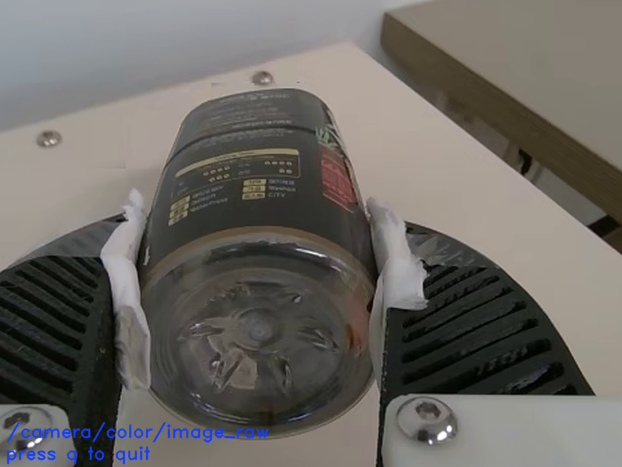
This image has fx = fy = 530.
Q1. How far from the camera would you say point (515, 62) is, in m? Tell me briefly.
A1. Depth: 0.39 meters.

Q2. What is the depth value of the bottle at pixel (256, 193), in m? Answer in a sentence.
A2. The camera is 0.11 meters from the bottle at pixel (256, 193).

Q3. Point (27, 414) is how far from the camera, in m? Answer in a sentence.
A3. It's about 0.06 meters away.

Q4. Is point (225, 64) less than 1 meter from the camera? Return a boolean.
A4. True

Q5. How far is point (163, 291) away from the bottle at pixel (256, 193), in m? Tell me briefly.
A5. Somewhere around 0.03 meters.

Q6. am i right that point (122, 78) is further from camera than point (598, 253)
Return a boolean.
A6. True

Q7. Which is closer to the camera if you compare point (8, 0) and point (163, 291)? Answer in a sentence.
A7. Point (163, 291) is in front.

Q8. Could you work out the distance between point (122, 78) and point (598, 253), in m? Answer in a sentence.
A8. I'd say 0.31 meters.

